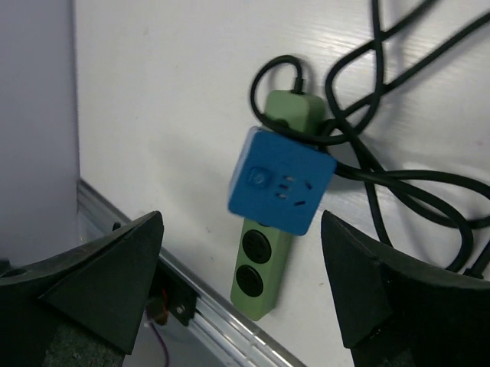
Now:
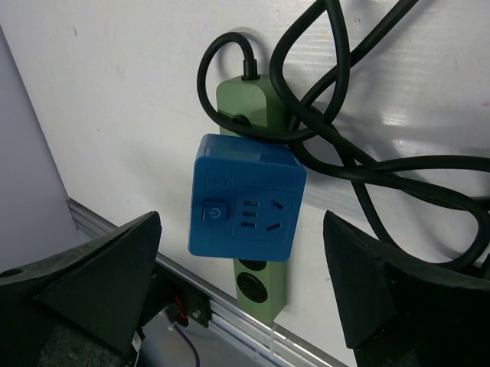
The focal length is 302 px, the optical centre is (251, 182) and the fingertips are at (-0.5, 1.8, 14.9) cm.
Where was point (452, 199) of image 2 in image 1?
[445, 208]
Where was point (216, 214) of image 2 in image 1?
[259, 180]
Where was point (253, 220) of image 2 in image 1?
[286, 193]
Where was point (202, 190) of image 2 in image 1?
[254, 157]
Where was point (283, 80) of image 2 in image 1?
[332, 93]
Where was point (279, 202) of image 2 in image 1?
[309, 183]
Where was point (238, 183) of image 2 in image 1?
[282, 160]
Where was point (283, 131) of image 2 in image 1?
[317, 136]
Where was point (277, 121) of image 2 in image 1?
[311, 131]
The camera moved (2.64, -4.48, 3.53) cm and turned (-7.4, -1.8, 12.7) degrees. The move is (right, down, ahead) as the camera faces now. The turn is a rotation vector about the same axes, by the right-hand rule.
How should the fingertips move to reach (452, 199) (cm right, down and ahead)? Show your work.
In image 1: (445, 208)
Lens distortion: small
Corrected for the turn = (445, 208) rotated by (7.4, 1.8, -12.7) degrees = (457, 124)
Disparity in y = 124 - 199 = -75 px
Pixels from centre = 124 - 182 = -58 px
Depth = (focal length * move down - pixels from centre * move ahead) / disparity = (302 * (-4.48) - (-58) * 3.53) / (-75) = (-1352.96 - (-204.74)) / (-75) = -1148.22 / (-75) = 15.3 cm
Right of the camera = (x - centre x) * depth / focal length = (452 - 251) * 15.3 / 302 = 10.2 cm
Down from the camera = (y - centre y) * depth / focal length = (199 - 182) * 15.3 / 302 = 0.9 cm
Offset = (right, down, depth) - fingertips = (10.2, 0.9, 15.3) - (-0.5, 1.8, 14.9) = (10.7, -0.9, 0.4) cm
Would the fingertips close on that exact spot? no
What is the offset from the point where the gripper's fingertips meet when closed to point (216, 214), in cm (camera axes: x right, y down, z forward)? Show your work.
In image 1: (259, 180)
Lens distortion: small
Corrected for the turn = (259, 180) rotated by (7.4, 1.8, -12.7) degrees = (264, 138)
Disparity in y = 138 - 214 = -76 px
Pixels from centre = 138 - 182 = -44 px
Depth = (focal length * move down - pixels from centre * move ahead) / disparity = (302 * (-4.48) - (-44) * 3.53) / (-76) = (-1352.96 - (-155.32)) / (-76) = -1197.64 / (-76) = 15.8 cm
Right of the camera = (x - centre x) * depth / focal length = (216 - 251) * 15.8 / 302 = -1.8 cm
Down from the camera = (y - centre y) * depth / focal length = (214 - 182) * 15.8 / 302 = 1.7 cm
Offset = (right, down, depth) - fingertips = (-1.8, 1.7, 15.8) - (-0.5, 1.8, 14.9) = (-1.3, -0.1, 0.9) cm
Would the fingertips close on that exact spot? maybe
